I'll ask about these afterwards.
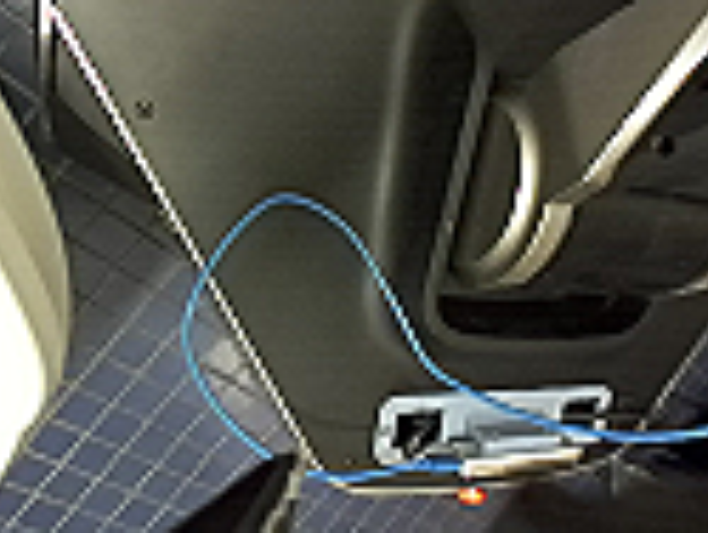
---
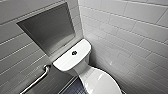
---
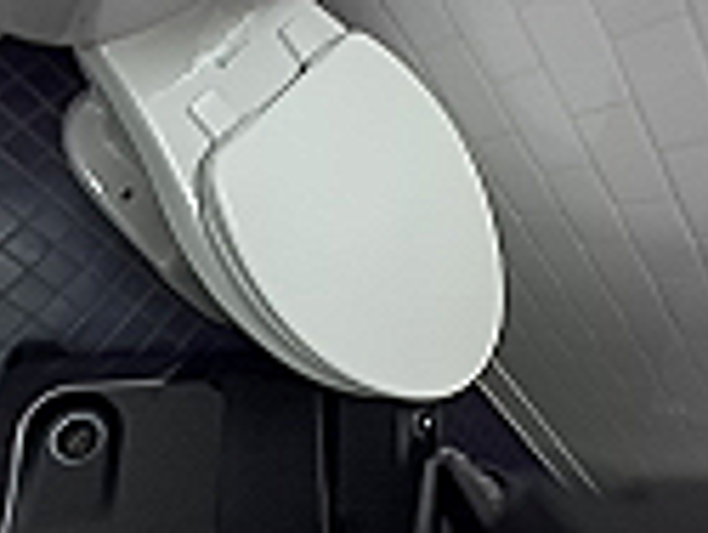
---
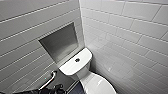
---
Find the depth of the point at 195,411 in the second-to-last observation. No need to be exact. 655 millimetres.
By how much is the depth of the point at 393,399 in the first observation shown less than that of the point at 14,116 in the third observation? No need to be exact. 416 millimetres.
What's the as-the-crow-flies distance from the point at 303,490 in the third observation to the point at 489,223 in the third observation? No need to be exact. 490 millimetres.
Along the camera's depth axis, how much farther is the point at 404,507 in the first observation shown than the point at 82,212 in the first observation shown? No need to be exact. 285 millimetres.
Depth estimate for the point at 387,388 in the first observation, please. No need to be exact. 366 millimetres.
